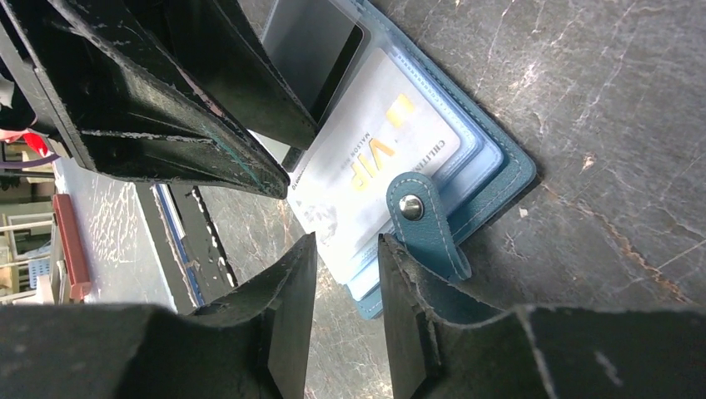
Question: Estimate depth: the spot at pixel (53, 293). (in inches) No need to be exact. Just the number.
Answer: 32

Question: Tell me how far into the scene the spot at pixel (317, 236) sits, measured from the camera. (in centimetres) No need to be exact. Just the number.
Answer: 18

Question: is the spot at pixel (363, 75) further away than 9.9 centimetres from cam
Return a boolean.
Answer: True

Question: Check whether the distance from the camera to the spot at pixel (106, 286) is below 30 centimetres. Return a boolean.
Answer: False

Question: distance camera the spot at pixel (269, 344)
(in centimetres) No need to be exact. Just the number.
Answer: 7

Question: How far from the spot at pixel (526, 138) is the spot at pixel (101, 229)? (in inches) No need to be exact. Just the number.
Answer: 24

